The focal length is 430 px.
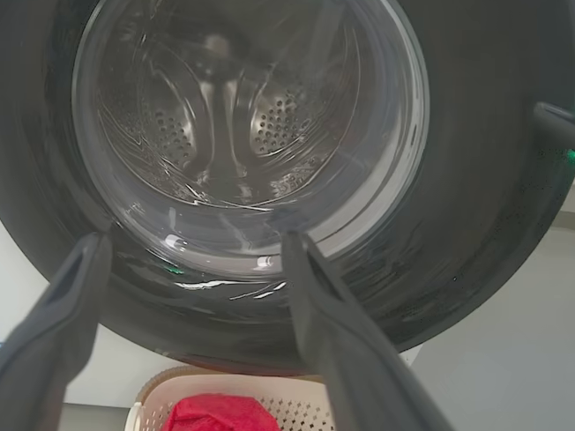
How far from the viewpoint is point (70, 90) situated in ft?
1.161

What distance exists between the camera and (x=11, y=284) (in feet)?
1.461

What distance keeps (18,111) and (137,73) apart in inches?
4.55

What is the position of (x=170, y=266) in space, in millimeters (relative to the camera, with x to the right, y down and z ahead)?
(-121, 55, 443)

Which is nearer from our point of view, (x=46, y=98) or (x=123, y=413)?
(x=46, y=98)

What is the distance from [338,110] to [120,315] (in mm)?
300

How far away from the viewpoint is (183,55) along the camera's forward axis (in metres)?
0.390

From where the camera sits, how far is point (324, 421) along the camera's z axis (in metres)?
0.591

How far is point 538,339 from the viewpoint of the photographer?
1.000m

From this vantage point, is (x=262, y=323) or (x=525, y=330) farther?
(x=525, y=330)

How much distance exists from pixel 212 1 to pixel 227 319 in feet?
1.025

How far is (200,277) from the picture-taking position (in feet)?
1.479

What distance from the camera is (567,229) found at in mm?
1521

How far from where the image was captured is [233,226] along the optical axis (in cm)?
47.9

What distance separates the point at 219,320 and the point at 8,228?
0.233 meters

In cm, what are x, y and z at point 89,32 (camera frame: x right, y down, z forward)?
(-16.7, -15.7, 33.1)

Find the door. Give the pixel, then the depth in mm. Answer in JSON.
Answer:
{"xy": [26, 42], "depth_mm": 303}

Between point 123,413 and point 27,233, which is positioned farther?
point 123,413
